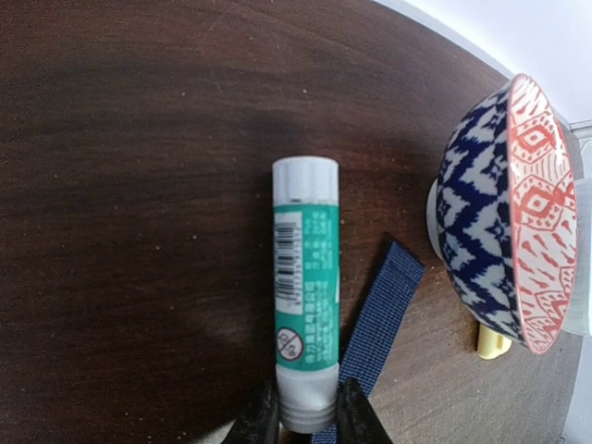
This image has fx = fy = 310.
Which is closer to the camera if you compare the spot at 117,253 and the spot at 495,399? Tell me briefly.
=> The spot at 117,253, it seems.
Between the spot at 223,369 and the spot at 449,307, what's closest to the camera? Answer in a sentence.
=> The nearer one is the spot at 223,369.
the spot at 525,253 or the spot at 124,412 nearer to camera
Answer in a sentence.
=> It looks like the spot at 124,412 is nearer.
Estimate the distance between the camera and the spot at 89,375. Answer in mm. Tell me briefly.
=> Somewhere near 67 mm.
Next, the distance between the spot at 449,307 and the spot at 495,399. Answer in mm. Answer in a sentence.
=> I'd say 125 mm.
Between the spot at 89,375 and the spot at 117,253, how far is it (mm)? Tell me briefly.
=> ~37 mm
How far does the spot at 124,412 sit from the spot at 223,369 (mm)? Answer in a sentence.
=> It comes to 35 mm.
